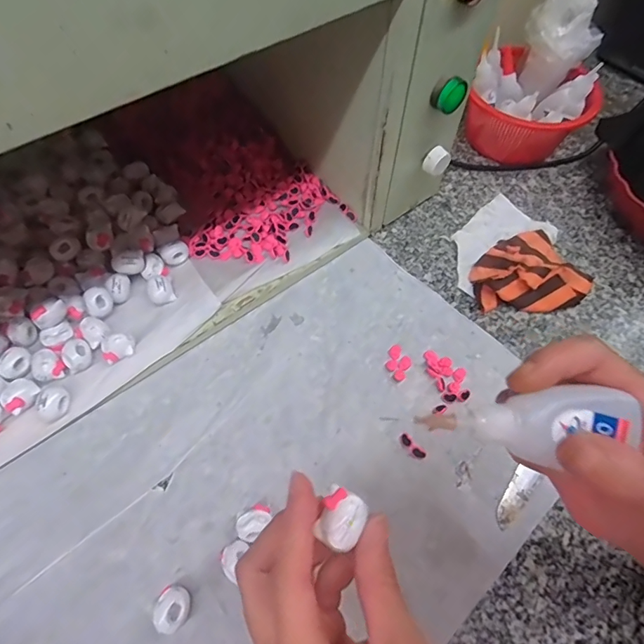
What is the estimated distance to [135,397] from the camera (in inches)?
14.73

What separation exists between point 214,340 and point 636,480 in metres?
0.324

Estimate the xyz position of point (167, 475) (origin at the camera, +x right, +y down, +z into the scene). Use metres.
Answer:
(-0.118, 0.117, 0.341)

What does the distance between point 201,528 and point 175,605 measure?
50 mm

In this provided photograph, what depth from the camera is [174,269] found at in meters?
0.416

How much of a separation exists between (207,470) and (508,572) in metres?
0.230

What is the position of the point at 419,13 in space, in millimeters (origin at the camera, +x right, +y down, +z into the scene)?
(65, -205, 294)

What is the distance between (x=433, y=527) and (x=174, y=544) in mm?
186

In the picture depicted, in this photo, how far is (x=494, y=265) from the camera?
43.9cm

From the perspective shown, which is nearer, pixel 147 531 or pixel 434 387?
pixel 147 531

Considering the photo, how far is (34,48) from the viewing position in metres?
0.172

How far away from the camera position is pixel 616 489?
0.164 meters

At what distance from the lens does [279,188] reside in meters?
0.471

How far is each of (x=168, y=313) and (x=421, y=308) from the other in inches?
9.19

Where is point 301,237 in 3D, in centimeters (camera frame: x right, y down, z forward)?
(-2.0, -8.4, 44.1)

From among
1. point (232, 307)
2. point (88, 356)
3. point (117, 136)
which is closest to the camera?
point (88, 356)

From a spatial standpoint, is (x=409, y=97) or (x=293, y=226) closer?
(x=409, y=97)

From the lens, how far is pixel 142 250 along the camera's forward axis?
15.77 inches

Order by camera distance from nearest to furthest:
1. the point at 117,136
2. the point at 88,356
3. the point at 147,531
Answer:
the point at 147,531, the point at 88,356, the point at 117,136

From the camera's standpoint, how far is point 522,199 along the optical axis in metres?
0.506

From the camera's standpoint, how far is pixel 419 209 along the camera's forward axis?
1.618ft

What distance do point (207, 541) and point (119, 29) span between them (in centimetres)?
31.1

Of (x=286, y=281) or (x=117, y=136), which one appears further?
(x=117, y=136)
